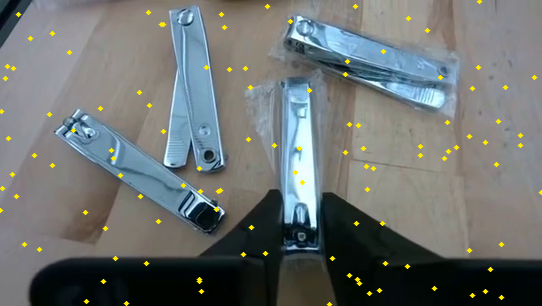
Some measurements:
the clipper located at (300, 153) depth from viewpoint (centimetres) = 11
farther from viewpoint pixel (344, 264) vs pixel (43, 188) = pixel (43, 188)
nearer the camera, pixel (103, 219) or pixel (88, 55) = pixel (103, 219)
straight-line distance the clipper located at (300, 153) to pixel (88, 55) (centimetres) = 11
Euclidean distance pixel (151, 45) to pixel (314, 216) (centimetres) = 11
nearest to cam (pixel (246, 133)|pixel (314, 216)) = pixel (314, 216)
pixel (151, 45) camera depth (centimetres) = 13
